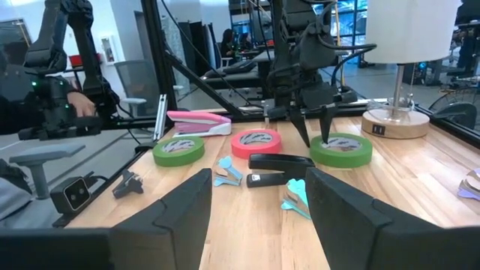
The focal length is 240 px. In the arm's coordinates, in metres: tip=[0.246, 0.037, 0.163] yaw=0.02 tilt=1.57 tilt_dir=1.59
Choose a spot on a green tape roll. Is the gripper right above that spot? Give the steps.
Green tape roll: at (347, 151)
Going straight down, the gripper lands: below the picture
Error right in the picture ≈ 0.188 m
Error up in the picture ≈ 0.334 m
Picture right, in the arm's axes = (cos(yaw), sin(yaw)) = (cos(0.02), sin(0.02)) = (1.000, 0.020)
Picture up, in the arm's axes = (-sin(yaw), cos(yaw)) = (-0.020, 1.000)
Move = error right × picture right + error up × picture up = 0.188 × (1.000, 0.020) + 0.334 × (-0.020, 1.000) = (0.181, 0.338) m
Goal = tip + move = (0.246, 0.037) + (0.181, 0.338) = (0.427, 0.375) m
Length of the move = √(0.181² + 0.338²) = 0.383 m
Lined up (within 0.02 m)? 0.383 ≥ 0.02, so no
